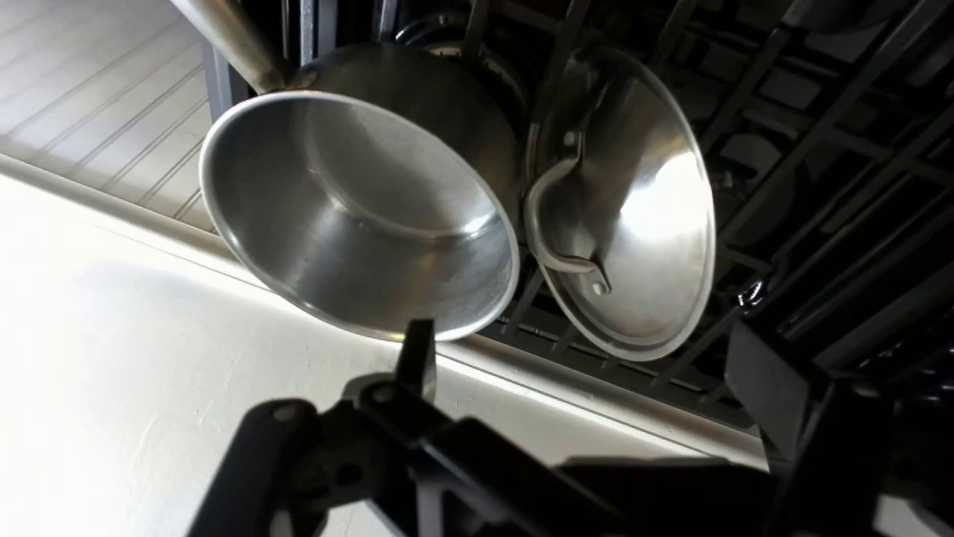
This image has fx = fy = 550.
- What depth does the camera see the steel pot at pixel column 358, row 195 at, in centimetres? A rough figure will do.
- 42cm.
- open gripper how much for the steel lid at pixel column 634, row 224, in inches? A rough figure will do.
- 4in.
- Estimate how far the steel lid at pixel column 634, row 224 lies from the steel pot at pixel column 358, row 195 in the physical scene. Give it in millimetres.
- 218mm.
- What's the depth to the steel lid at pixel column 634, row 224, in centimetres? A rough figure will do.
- 30cm.
